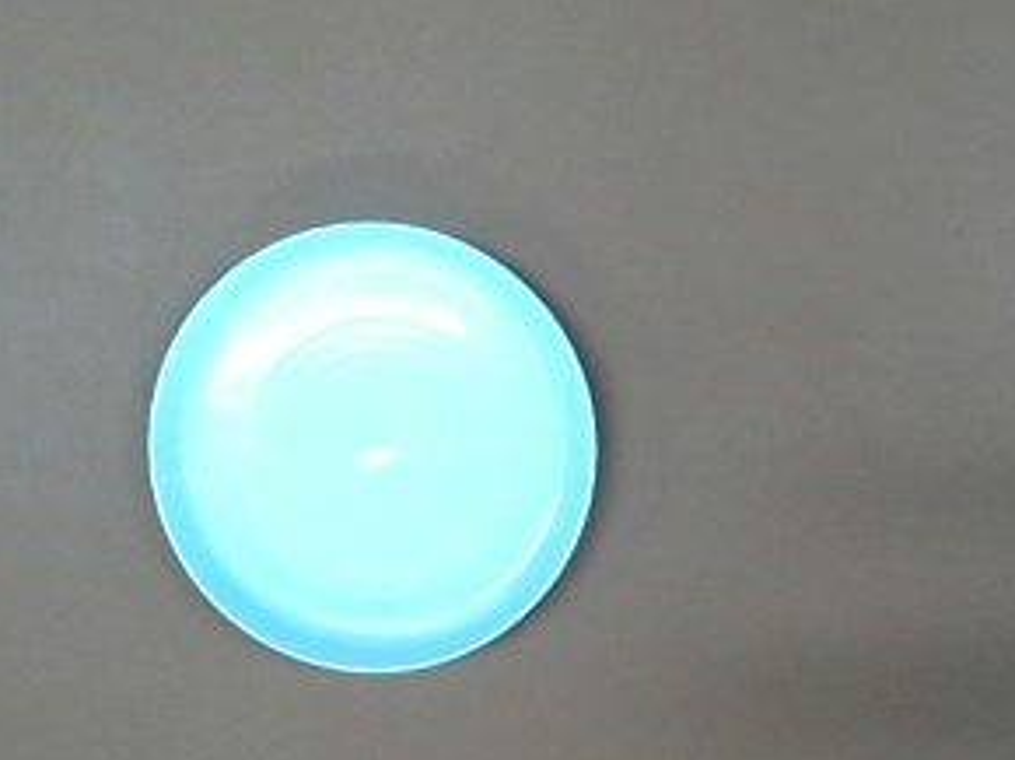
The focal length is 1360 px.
(1) What's the light blue plate located at (x=372, y=408)'s width?
A) 62.2 cm
B) 18.6 cm
C) 34.0 cm
Solution: B)
